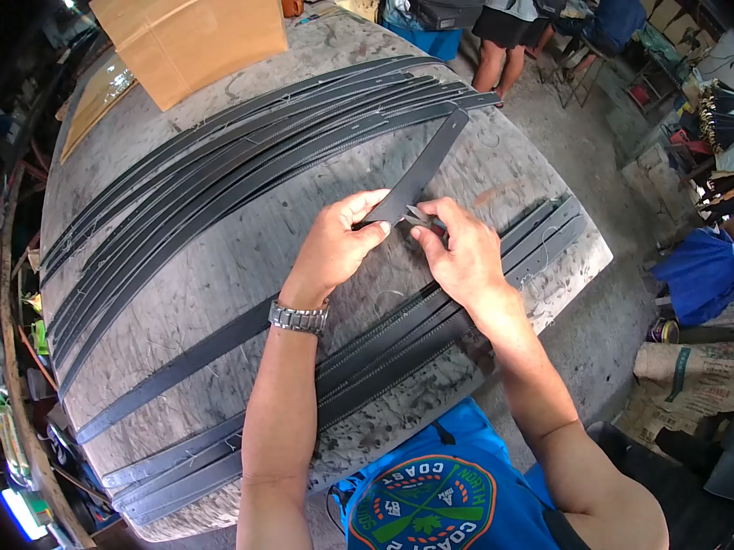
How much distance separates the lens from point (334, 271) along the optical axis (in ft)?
0.908

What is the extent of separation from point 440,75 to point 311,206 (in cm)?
37.8

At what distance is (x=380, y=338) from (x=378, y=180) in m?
0.226

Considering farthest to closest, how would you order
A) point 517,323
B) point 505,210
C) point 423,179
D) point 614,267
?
point 614,267, point 505,210, point 423,179, point 517,323

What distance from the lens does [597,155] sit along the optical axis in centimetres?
126.3

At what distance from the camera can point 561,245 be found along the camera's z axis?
366mm

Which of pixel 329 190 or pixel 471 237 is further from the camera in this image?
pixel 329 190

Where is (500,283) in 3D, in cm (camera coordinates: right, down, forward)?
(13.8, 0.8, 26.9)

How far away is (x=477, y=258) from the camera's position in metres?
0.268

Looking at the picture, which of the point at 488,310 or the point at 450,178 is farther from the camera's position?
the point at 450,178

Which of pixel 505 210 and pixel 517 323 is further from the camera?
pixel 505 210

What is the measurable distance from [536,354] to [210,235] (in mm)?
476

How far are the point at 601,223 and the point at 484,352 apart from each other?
145.1 centimetres

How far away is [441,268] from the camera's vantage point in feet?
0.932

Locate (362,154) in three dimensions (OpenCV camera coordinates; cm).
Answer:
(-0.9, -18.8, 41.0)

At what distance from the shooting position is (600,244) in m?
0.370

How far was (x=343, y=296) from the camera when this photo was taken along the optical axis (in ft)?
1.196

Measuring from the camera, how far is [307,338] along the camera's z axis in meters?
0.280

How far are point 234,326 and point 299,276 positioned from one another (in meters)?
0.162

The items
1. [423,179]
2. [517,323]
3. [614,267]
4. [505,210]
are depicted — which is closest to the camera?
[517,323]

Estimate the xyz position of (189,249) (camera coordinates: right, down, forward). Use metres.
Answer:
(-0.281, -0.043, 0.380)

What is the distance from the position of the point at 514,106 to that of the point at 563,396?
1747 mm

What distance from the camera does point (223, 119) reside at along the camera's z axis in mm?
430
